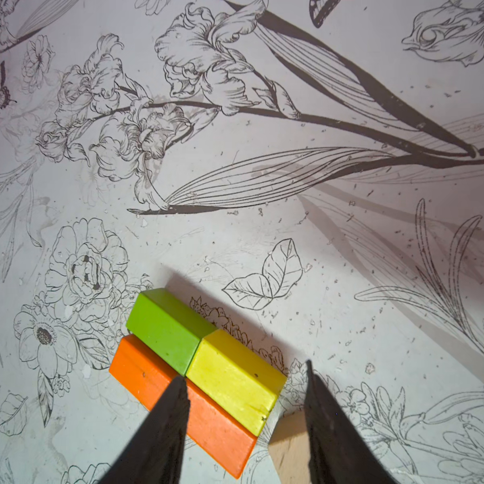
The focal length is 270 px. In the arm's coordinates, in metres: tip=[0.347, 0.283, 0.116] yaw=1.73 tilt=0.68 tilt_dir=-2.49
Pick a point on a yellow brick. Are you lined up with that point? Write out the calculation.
Yellow brick: at (228, 370)
Spot straight below the gripper: (299, 332)
Offset right in the image ≈ -0.042 m
Offset up in the image ≈ -0.020 m
Image right, in the arm's axes = (cos(yaw), sin(yaw)) = (cos(1.73), sin(1.73)) = (-0.159, 0.987)
Image up, in the arm's axes = (-sin(yaw), cos(yaw)) = (-0.987, -0.159)
Move = offset right · image right + offset up · image up = -0.042 · (-0.159, 0.987) + (-0.020) · (-0.987, -0.159) = (0.026, -0.038) m
Goal = tip + move = (0.347, 0.283) + (0.026, -0.038) = (0.373, 0.245) m
Distance to move = √(0.026² + (-0.038)²) = 0.046 m
Lined up (within 0.02 m)? 0.046 ≥ 0.02, so no
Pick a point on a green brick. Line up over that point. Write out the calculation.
Green brick: at (166, 325)
Spot straight below the gripper: (299, 332)
Offset right in the image ≈ -0.089 m
Offset up in the image ≈ 0.004 m
Image right, in the arm's axes = (cos(yaw), sin(yaw)) = (cos(1.73), sin(1.73)) = (-0.159, 0.987)
Image up, in the arm's axes = (-sin(yaw), cos(yaw)) = (-0.987, -0.159)
Move = offset right · image right + offset up · image up = -0.089 · (-0.159, 0.987) + 0.004 · (-0.987, -0.159) = (0.010, -0.088) m
Goal = tip + move = (0.347, 0.283) + (0.010, -0.088) = (0.357, 0.195) m
Distance to move = √(0.010² + (-0.088)²) = 0.089 m
Lined up before moving (within 0.02 m)? 0.089 ≥ 0.02, so no
